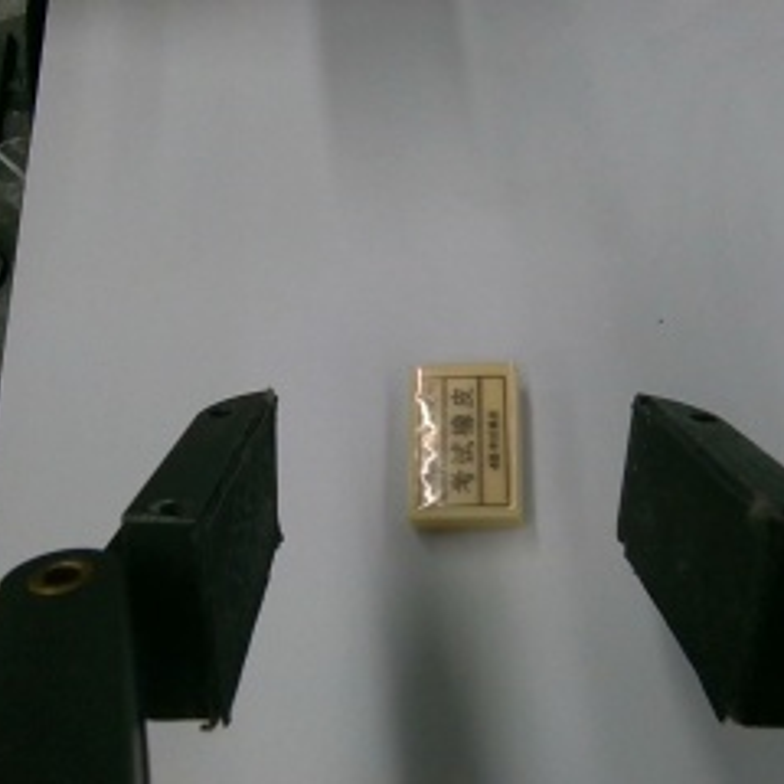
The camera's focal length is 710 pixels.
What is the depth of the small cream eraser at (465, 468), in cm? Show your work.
Physical size ~ 3.3 cm
Edge pixels: (465, 367), (465, 527)
Size in pixels = 527 - 367 = 160 px
Depth = focal length * physical size / size in pixels = 710 * 3.3 / 160 = 14.6 cm
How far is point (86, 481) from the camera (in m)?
0.166
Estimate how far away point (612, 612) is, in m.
0.139
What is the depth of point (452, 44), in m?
0.197
